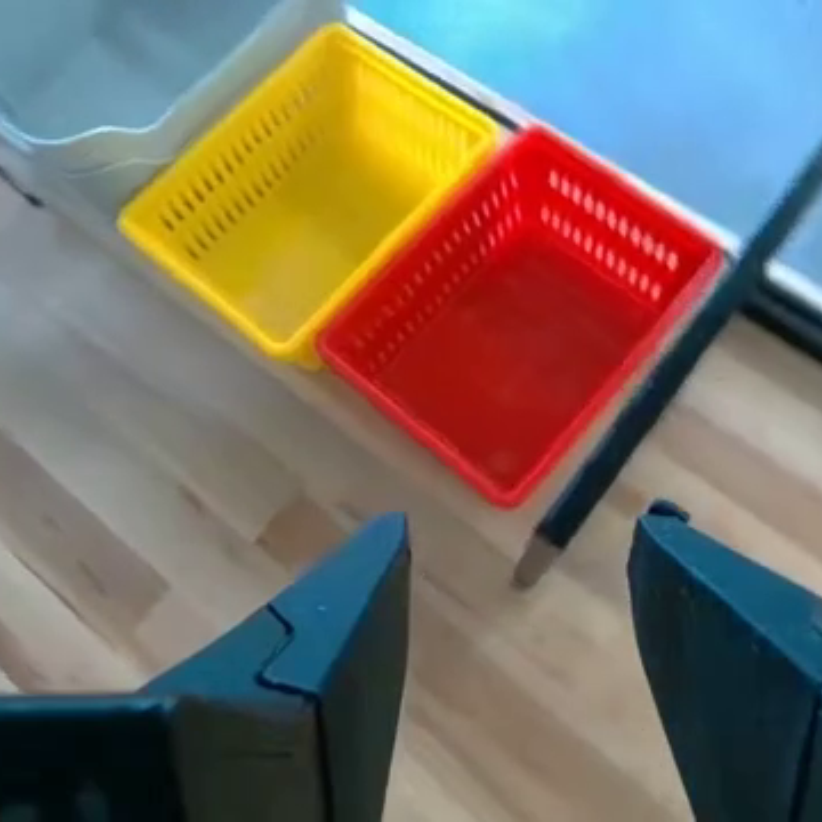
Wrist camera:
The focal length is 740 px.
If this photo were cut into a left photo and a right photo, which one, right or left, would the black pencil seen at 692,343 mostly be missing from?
left
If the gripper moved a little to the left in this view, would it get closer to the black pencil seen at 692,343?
no
